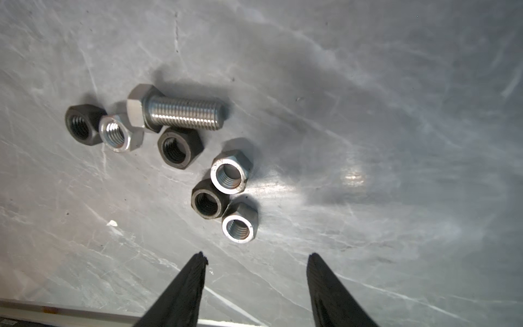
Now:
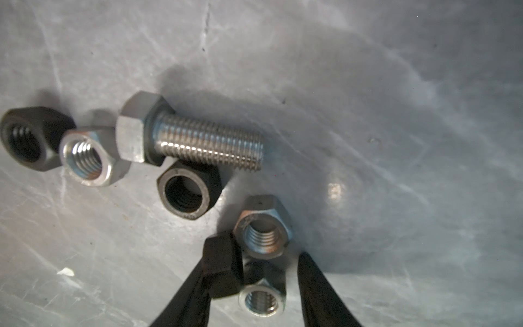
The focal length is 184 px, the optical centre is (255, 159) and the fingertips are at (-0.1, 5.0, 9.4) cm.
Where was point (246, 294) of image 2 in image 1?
[226, 223]
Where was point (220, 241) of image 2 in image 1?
[203, 183]
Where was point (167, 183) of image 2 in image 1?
[164, 143]
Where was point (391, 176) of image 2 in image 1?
[318, 125]
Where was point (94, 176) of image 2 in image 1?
[120, 145]
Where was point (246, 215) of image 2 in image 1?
[215, 161]
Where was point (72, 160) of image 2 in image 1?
[106, 135]
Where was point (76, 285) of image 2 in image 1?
[119, 233]
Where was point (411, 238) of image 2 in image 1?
[344, 174]
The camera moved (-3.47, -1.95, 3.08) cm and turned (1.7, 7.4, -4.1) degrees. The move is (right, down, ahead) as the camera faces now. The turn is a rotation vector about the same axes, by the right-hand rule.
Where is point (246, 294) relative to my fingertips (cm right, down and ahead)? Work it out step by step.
Same point in image 1: (226, 223)
Lens distortion: small
Without the rotation = (226, 223) rotated by (-1.7, -7.4, 4.1) degrees = (196, 228)
Parallax in y = 228 - 294 = -66 px
Pixels from centre = 228 - 159 = 69 px
Depth = (focal length × move down - pixels from centre × move ahead) / parallax = (184 × (-1.95) - 69 × 3.08) / (-66) = (-358.8 - 212.52) / (-66) = -571.32 / (-66) = 8.7 cm
Right of the camera ≈ -0.4 cm
Down from the camera ≈ 6.0 cm
From the fingertips = (right, down, depth) - fingertips = (-0.4, 6.0, 8.7) - (-0.1, 5.0, 9.4) = (-0.3, 1.0, -0.7) cm
Would the fingertips close on that exact spot? yes
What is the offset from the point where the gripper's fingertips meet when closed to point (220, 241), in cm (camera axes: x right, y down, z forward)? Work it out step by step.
Same point in image 1: (203, 183)
Lens distortion: small
Without the rotation = (203, 183) rotated by (-1.7, -7.4, 4.1) degrees = (174, 185)
Parallax in y = 185 - 241 = -56 px
Pixels from centre = 185 - 159 = 26 px
Depth = (focal length × move down - pixels from centre × move ahead) / parallax = (184 × (-1.95) - 26 × 3.08) / (-56) = (-358.8 - 80.08) / (-56) = -438.88 / (-56) = 7.8 cm
Right of the camera ≈ -1.5 cm
Down from the camera ≈ 3.3 cm
From the fingertips = (right, down, depth) - fingertips = (-1.5, 3.3, 7.8) - (-0.1, 5.0, 9.4) = (-1.4, -1.7, -1.6) cm
Would the fingertips close on that exact spot? no
